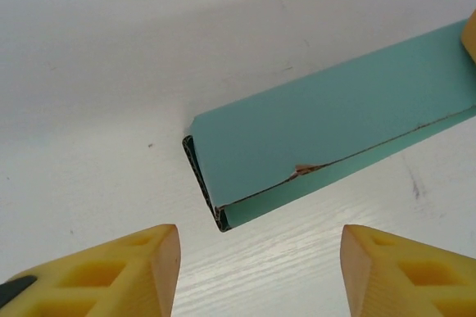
What about the box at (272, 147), within 1.5 centimetres of the jaw tips? Yes or no?
No.
